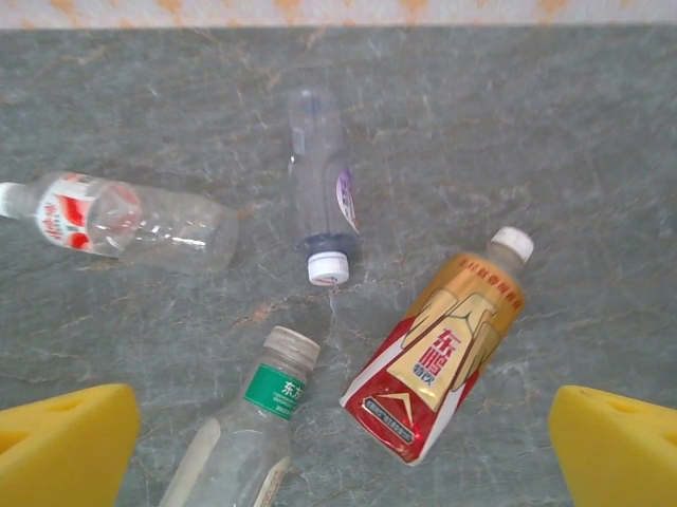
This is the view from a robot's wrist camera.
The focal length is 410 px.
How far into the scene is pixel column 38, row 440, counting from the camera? 6.6 cm
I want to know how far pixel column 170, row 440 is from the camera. 32.1 cm
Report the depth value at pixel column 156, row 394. 33.6 cm
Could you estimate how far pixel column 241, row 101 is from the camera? 44.5 cm
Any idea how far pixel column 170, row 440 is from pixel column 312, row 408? 11.4 cm
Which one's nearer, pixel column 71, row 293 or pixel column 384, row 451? pixel column 384, row 451
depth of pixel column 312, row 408 32.1 cm
